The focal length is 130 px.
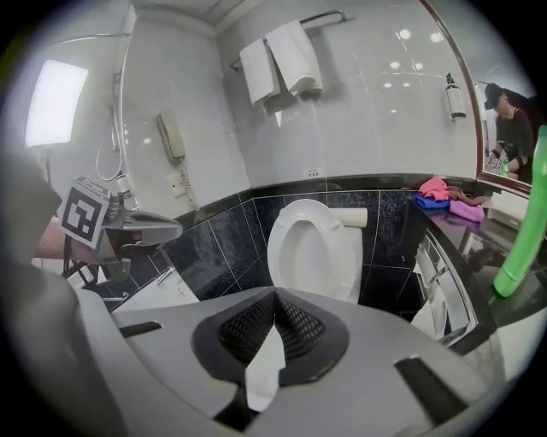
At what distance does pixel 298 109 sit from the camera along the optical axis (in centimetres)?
44.9

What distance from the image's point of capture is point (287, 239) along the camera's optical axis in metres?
0.478

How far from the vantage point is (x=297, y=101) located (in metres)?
0.435

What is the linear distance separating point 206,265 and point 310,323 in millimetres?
631

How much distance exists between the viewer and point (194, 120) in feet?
1.476

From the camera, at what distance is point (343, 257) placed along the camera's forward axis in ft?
1.208

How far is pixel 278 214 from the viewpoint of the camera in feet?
2.518

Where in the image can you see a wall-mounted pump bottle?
(455,96)

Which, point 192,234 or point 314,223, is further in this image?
point 192,234

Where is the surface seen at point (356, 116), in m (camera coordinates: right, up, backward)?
(0.310, 0.390, -0.356)

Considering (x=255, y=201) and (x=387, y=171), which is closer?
(x=387, y=171)

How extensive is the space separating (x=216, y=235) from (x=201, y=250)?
107 millimetres

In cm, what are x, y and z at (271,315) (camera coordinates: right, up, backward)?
(-0.3, -8.0, -9.3)

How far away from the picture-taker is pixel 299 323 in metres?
0.068

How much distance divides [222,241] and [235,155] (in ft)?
1.579

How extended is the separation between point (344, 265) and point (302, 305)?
37.4 cm

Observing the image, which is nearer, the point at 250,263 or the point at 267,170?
the point at 267,170

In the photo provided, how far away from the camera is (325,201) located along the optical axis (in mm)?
579
